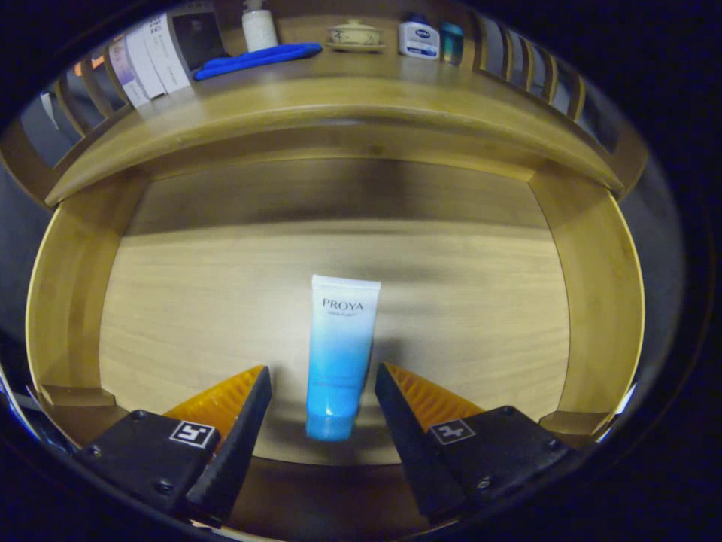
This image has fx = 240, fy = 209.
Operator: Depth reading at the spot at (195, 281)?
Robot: 17.1 cm.
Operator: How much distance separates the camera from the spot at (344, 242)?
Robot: 19.7 cm.
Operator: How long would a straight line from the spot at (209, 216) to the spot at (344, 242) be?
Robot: 13.8 cm.
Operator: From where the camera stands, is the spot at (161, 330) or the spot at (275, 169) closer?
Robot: The spot at (161, 330).
